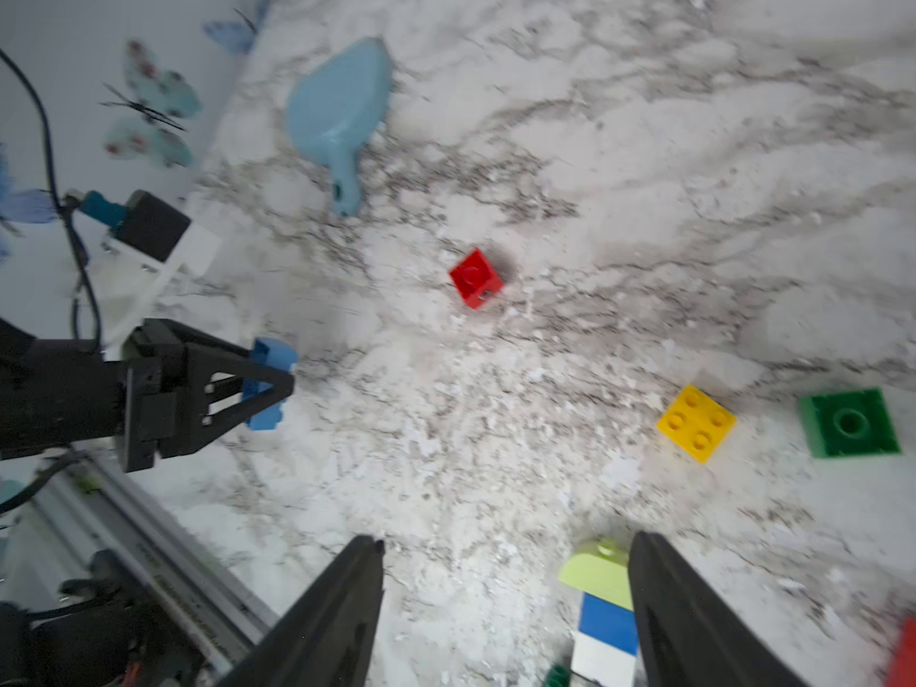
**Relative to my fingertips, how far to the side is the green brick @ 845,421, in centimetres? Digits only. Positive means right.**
18.3

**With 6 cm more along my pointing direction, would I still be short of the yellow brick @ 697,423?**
Yes

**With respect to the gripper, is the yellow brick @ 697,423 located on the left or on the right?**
right

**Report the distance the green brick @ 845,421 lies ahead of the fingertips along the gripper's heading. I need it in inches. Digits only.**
4.1

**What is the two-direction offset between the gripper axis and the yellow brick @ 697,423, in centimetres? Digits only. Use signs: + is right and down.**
[11.7, 5.4]

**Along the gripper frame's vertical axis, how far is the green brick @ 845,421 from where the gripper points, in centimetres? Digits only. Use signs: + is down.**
3.8

